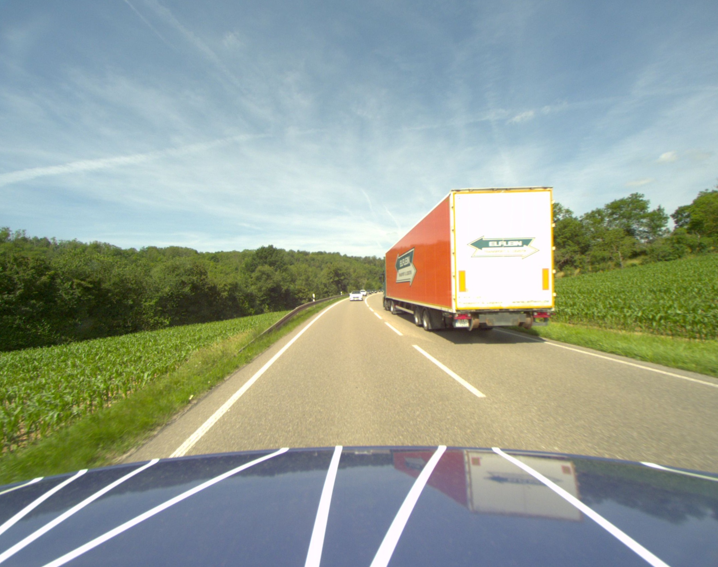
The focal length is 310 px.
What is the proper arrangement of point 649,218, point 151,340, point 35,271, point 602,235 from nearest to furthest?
point 602,235 < point 151,340 < point 35,271 < point 649,218

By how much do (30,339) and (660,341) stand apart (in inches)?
1655

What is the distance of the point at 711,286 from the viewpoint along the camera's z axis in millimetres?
19210

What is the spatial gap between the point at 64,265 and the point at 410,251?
35.2 metres

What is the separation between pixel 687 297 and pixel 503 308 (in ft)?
54.9

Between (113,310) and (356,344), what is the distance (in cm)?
3625

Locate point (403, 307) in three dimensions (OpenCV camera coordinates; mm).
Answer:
(2350, 1338, 16768)

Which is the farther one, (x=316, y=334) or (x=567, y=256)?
(x=316, y=334)

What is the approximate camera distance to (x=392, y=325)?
13995 millimetres

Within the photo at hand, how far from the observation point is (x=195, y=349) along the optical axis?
13.6 m

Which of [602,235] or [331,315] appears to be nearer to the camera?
[602,235]

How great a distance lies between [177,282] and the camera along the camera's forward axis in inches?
1508

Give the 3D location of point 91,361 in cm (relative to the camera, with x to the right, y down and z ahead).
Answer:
(-1259, 365, 1343)

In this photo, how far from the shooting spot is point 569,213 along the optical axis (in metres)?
6.39

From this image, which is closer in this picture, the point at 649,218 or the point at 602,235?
the point at 602,235

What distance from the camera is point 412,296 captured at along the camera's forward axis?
12775mm

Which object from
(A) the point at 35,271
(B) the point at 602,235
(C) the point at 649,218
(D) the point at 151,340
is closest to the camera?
(B) the point at 602,235

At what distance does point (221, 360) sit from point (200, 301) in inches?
1653

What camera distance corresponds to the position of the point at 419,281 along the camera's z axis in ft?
38.0

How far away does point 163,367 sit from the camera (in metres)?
9.64

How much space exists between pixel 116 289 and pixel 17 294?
966 cm

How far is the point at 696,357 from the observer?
23.6ft

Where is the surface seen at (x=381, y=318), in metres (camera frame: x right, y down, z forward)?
(1.21, 1.99, 17.18)
